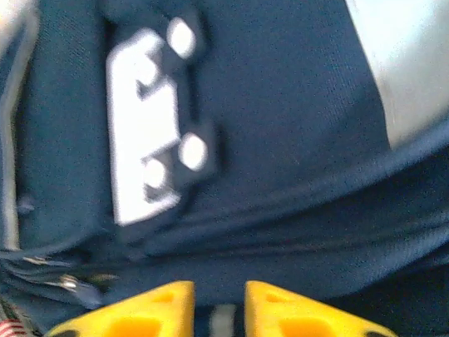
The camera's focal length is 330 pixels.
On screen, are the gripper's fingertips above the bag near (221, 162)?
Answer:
No.
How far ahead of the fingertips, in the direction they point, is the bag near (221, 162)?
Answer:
Something like 7.4 cm.
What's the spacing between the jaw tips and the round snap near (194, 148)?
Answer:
7.7 cm.
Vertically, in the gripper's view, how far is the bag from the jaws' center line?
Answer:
Move 0.9 cm up.
